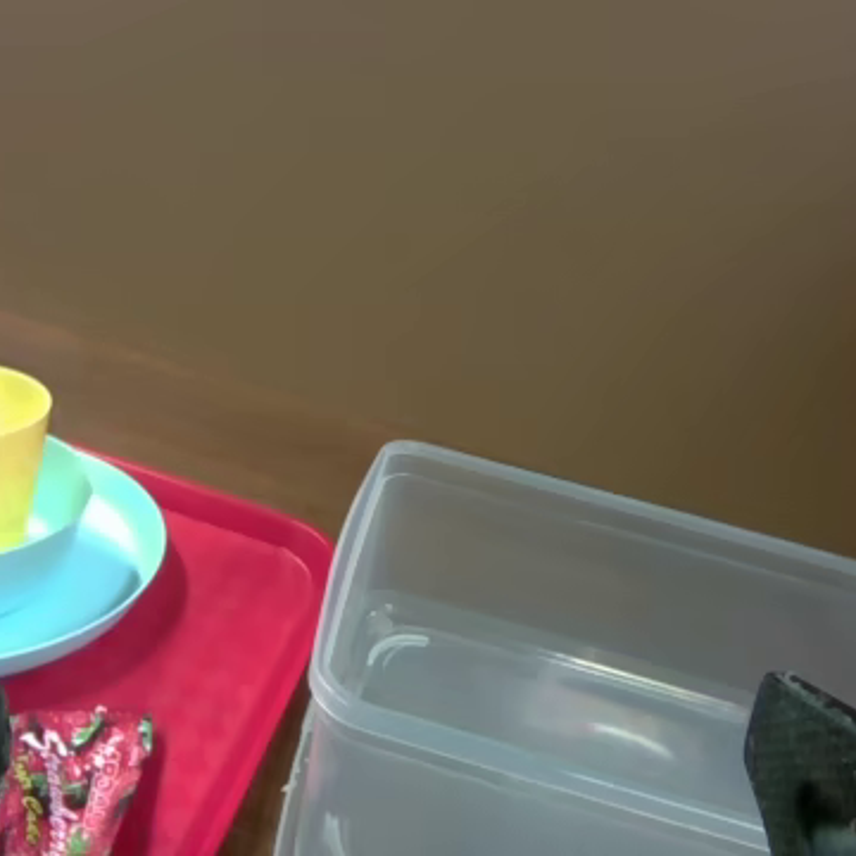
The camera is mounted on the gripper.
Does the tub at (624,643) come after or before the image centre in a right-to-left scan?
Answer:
Before.
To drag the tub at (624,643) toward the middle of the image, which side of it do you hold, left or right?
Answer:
Left.
